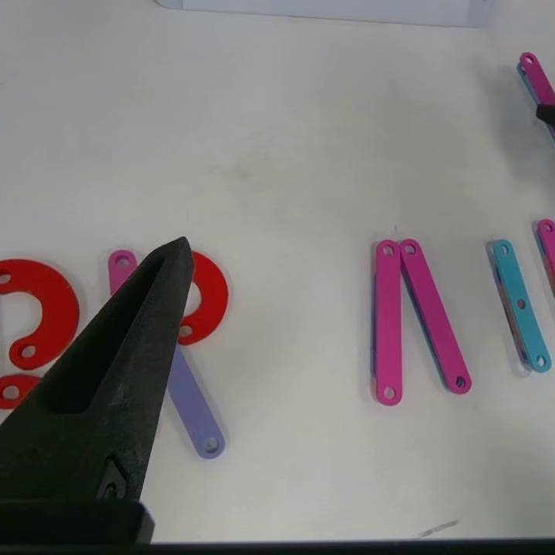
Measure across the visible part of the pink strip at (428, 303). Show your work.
True size ~ 13.0 cm
Endpoints: (404, 240), (462, 393)
Size in the image = sqrt((462 - 404)**2 + (393 - 240)**2) = 164 px
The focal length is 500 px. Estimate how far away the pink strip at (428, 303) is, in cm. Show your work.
Distance = focal length * true size / size in the image = 500 * 13.0 / 164 = 39.6 cm
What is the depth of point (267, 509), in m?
0.318
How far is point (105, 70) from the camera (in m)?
0.386
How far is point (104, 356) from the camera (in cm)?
8.4
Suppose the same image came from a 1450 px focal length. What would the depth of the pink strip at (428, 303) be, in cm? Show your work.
Distance = focal length * true size / size in the image = 1450 * 13.0 / 164 = 114.9 cm
